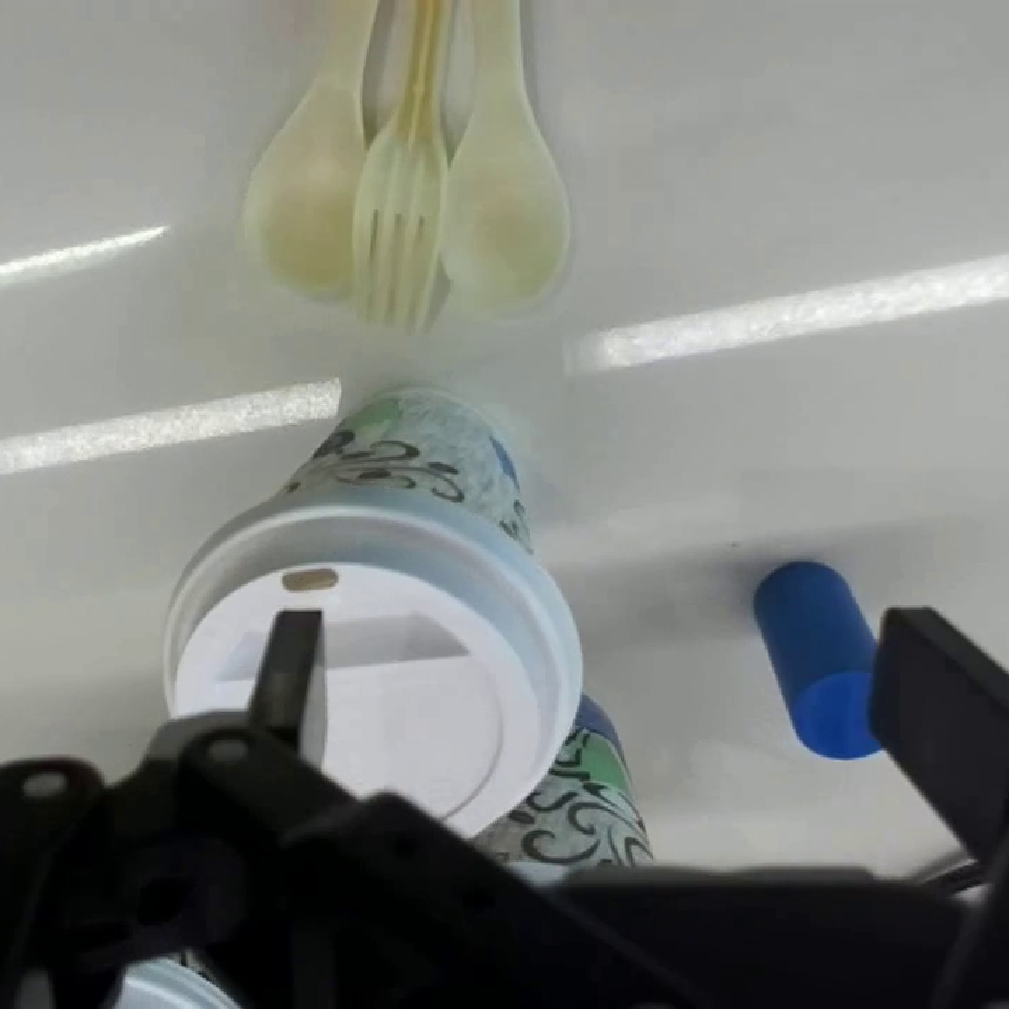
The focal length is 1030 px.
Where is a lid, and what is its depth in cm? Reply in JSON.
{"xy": [453, 646], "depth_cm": 19.8}
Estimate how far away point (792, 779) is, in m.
0.36
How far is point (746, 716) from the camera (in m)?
0.35
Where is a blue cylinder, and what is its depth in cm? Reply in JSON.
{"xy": [807, 614], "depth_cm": 29.8}
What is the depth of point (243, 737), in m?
0.12
